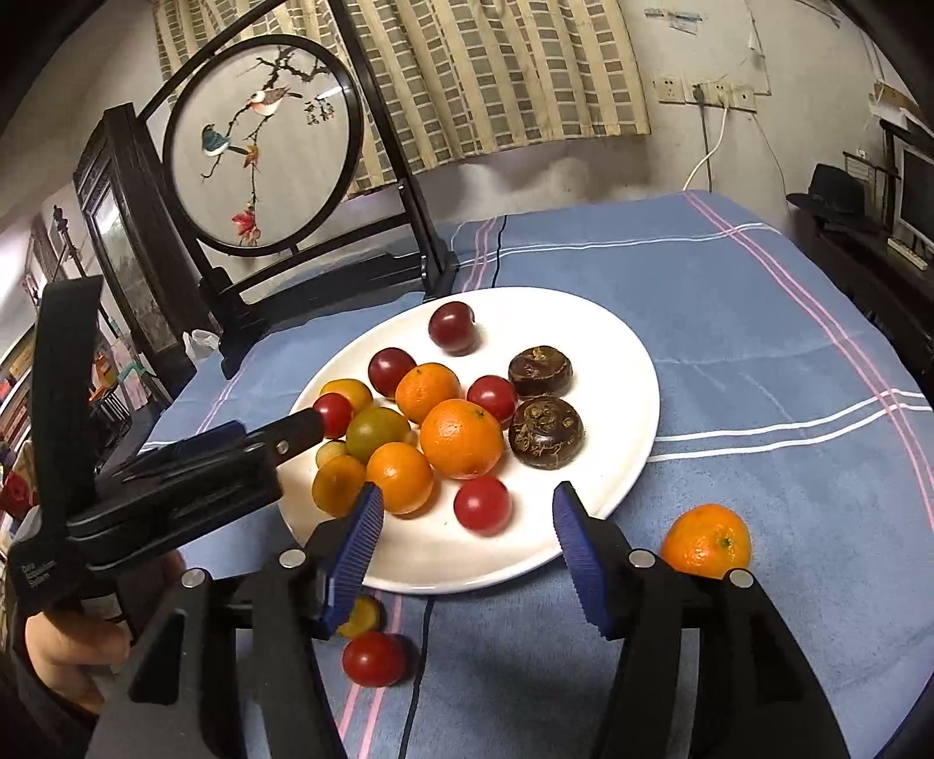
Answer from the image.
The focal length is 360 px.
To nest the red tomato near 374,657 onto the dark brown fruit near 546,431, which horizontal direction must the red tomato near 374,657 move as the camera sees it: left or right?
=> right
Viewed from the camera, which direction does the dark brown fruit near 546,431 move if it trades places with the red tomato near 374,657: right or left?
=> left
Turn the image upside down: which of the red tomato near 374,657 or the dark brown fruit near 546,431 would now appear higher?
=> the red tomato
